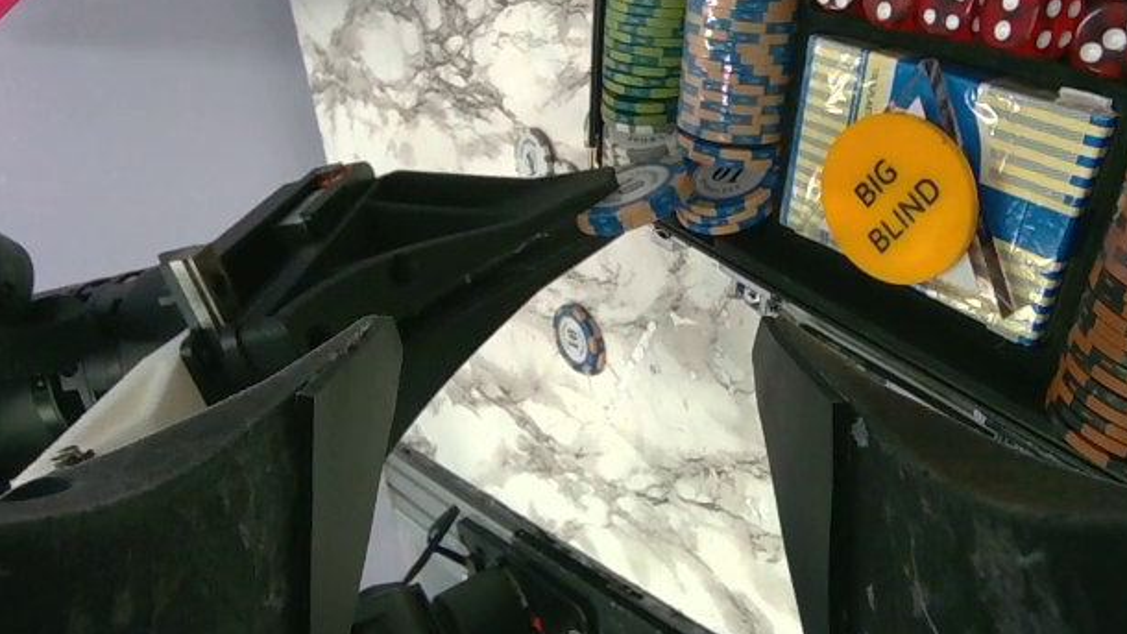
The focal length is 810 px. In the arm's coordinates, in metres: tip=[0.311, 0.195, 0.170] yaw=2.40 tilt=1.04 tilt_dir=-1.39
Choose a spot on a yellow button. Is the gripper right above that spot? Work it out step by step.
Yellow button: pixel (900, 193)
Going straight down, the gripper lands at: (939, 217)
Offset right in the picture: about -0.013 m
Offset up in the picture: about 0.005 m
Picture right, in the arm's axes = (cos(yaw), sin(yaw)) = (cos(2.40), sin(2.40)) = (-0.737, 0.675)
Picture up, in the arm's axes = (-sin(yaw), cos(yaw)) = (-0.675, -0.737)
Move = offset right * picture right + offset up * picture up = -0.013 * (-0.737, 0.675) + 0.005 * (-0.675, -0.737) = (0.006, -0.012) m
Target = tip + move = (0.311, 0.195) + (0.006, -0.012) = (0.317, 0.183) m
Distance to move = sqrt(0.006^2 + (-0.012)^2) = 0.013 m
Lined up (within 0.02 m)? 0.013 < 0.02, so yes
